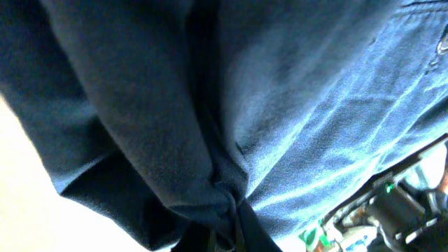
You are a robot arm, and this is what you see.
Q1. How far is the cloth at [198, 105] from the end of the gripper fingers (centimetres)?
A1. Distance is 4.4 cm.

